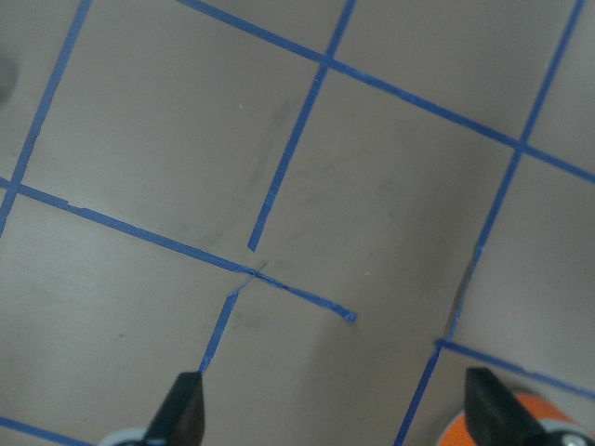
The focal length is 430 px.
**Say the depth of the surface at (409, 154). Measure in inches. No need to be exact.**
18 inches

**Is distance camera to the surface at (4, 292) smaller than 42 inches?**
yes

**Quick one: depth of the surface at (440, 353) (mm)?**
489 millimeters

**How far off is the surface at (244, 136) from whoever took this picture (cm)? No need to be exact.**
45 centimeters

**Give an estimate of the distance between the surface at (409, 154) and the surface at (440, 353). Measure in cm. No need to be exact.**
23 centimeters

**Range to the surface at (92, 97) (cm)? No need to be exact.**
43 centimeters

